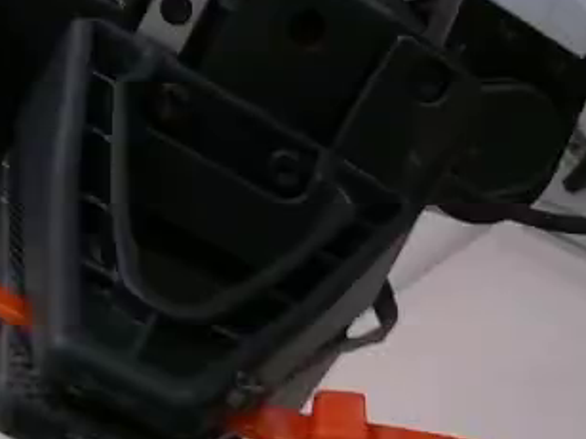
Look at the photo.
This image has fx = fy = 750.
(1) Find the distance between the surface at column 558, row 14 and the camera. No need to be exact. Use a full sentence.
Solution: Seen from the camera, the surface at column 558, row 14 lies at a depth of 24 centimetres.
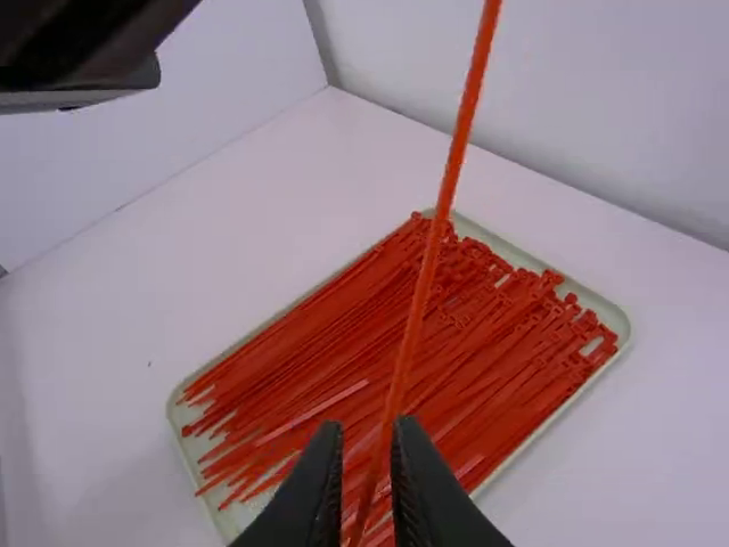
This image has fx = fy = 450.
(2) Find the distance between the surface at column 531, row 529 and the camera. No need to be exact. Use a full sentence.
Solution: Seen from the camera, the surface at column 531, row 529 lies at a depth of 31 centimetres.
